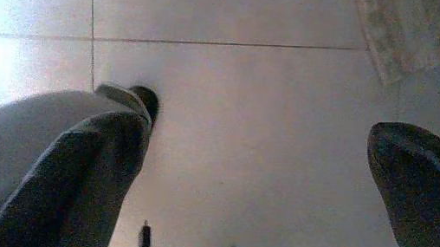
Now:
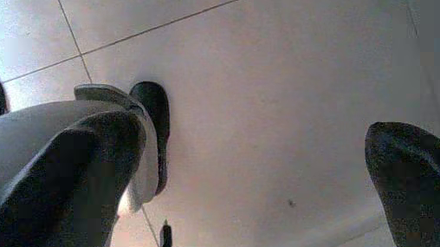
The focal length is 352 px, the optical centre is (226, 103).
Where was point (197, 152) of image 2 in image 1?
[166, 170]
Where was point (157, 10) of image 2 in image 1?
[180, 26]
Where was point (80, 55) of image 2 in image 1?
[92, 40]
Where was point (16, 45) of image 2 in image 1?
[34, 5]
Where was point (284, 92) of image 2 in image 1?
[266, 143]
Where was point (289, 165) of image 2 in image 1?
[246, 211]
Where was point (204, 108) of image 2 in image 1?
[189, 131]
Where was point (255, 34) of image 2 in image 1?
[260, 82]
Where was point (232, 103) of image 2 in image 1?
[216, 136]
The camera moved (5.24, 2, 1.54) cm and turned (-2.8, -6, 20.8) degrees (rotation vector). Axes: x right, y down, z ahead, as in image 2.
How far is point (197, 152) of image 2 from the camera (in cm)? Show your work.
In image 1: (166, 170)
Lens distortion: small
With the camera's turn undone = (166, 170) rotated by (2.8, 6, -20.8) degrees = (227, 162)
Parallax in x = 227 - 197 = 30 px
Pixels from centre = 227 - 226 = 1 px
Depth = (focal length * move right - pixels from centre * move ahead) / parallax = (352 * 5.24 - 1 * 1.54) / 30 = (1844.48 - 1.54) / 30 = 1842.94 / 30 = 61.4 cm
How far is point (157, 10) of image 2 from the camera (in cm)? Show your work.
In image 1: (180, 26)
Lens distortion: small
With the camera's turn undone = (180, 26) rotated by (2.8, 6, -20.8) degrees = (189, 24)
Parallax in x = 189 - 157 = 32 px
Pixels from centre = 189 - 226 = -37 px
Depth = (focal length * move right - pixels from centre * move ahead) / parallax = (352 * 5.24 - (-37) * 1.54) / 32 = (1844.48 - (-56.98)) / 32 = 1901.46 / 32 = 59.4 cm
